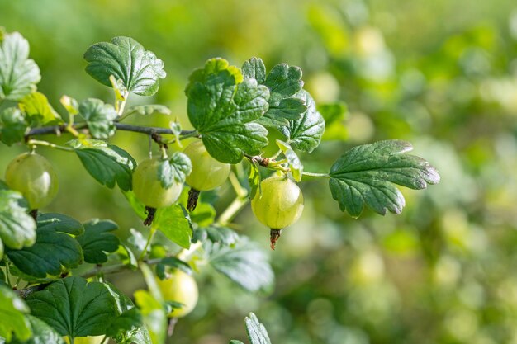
- the thin stem at pixel (x=49, y=145) size along longest axis: 1.3 centimetres
- the ripe gooseberry at pixel (x=277, y=204) size along longest axis: 2.3 centimetres
- width of the ripe gooseberry at pixel (x=277, y=204) in scene: 1.6 centimetres
- the green leaf at pixel (x=378, y=176) z-depth: 31.7 centimetres
- the green leaf at pixel (x=378, y=176) span across: 2.2 centimetres
- the thin stem at pixel (x=49, y=145) distance to camera: 28.2 centimetres
